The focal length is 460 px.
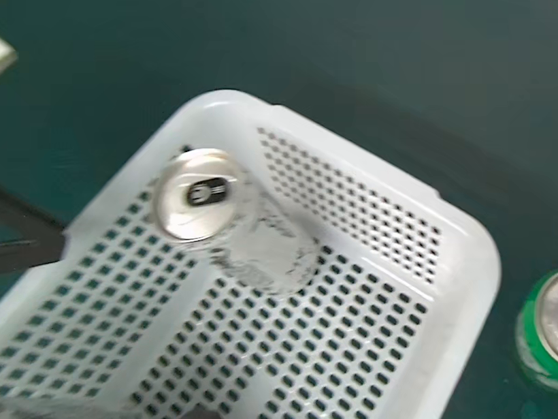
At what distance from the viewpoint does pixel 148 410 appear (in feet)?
1.361

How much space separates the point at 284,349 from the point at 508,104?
0.992 feet

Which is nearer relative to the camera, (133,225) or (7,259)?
(7,259)

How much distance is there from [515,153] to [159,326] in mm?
341

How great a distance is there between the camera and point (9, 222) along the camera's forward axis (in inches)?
12.21

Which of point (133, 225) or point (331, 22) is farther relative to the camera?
point (331, 22)

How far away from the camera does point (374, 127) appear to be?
0.457 meters

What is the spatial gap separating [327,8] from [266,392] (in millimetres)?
391

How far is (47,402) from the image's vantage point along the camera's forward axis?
1.116 feet

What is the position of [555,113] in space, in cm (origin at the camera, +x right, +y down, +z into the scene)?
(27.3, -9.0, 40.0)

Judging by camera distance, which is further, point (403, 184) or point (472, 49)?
point (472, 49)

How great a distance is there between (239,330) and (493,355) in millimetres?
210

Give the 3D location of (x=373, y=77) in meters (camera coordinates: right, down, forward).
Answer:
(0.101, -0.133, 0.483)

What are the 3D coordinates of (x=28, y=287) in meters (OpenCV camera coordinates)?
(-0.150, 0.044, 0.365)

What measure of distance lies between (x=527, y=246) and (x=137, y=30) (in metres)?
0.499

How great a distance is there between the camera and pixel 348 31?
0.519 meters

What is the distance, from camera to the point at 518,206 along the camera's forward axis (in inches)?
14.91

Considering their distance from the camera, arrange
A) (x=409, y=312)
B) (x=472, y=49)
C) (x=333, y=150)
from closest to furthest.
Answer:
(x=333, y=150), (x=409, y=312), (x=472, y=49)

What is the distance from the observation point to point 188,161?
308 millimetres

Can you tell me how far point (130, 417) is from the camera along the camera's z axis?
0.391 m

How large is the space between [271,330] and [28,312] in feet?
0.515

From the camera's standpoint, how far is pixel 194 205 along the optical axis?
0.297m

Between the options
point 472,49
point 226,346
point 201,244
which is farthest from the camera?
point 472,49
